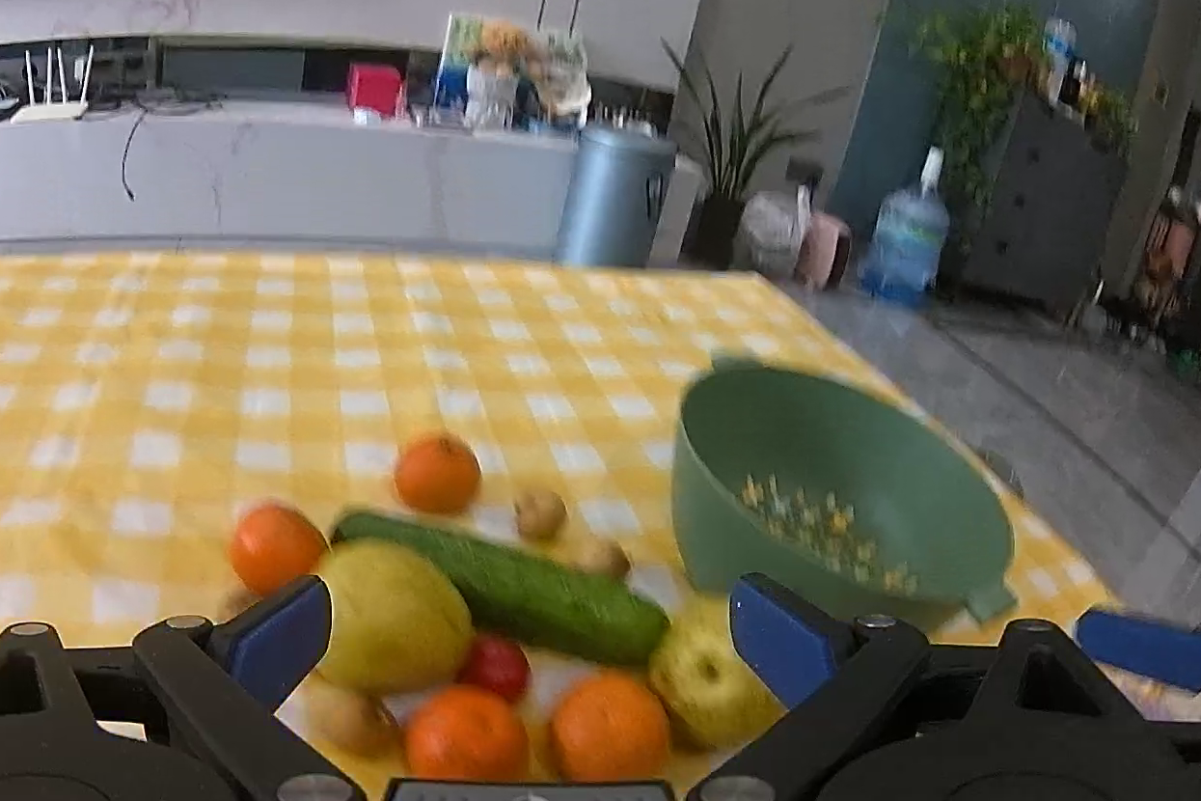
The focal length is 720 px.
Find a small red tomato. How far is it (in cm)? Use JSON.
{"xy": [496, 663], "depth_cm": 27.4}
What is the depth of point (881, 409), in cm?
40.6
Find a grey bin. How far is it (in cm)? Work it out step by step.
Position in the image: (624, 171)
Edge pixels: (568, 190), (661, 211)
Apparent size = √((661 - 568)² + (211 - 190)²) = 95 px
Real size ≈ 24.0 cm
Depth = focal length · real size / apparent size = 720 · 24.0 / 95 = 181.9 cm
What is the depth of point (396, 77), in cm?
171.8
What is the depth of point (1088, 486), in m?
1.515
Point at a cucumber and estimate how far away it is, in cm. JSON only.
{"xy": [528, 597], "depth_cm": 30.0}
